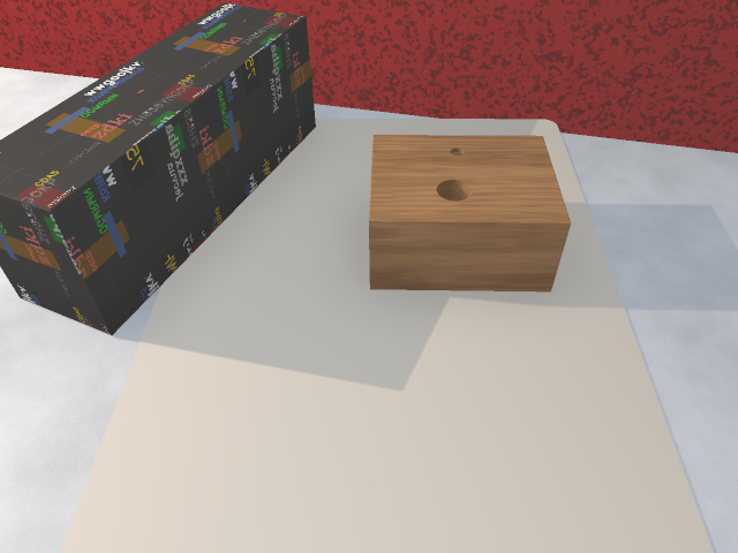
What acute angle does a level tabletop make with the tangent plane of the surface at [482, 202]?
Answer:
around 0°
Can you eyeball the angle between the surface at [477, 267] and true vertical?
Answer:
around 0°
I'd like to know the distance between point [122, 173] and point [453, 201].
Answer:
around 0.18 m
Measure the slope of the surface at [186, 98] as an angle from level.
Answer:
around 1°
